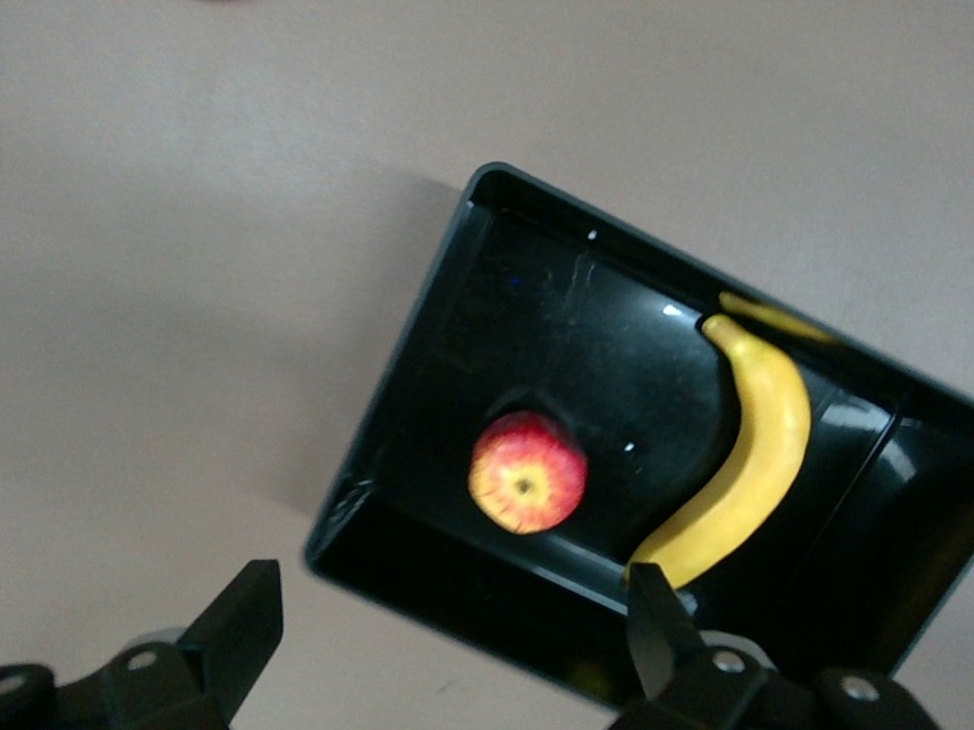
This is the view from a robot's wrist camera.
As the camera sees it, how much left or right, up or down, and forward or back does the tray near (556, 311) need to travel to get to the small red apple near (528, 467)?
left by 2.1 centimeters, then down by 9.5 centimeters, then back by 4.9 centimeters

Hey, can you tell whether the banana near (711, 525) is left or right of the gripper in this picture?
right

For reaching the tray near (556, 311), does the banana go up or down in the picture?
up

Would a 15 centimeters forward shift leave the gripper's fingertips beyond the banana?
no

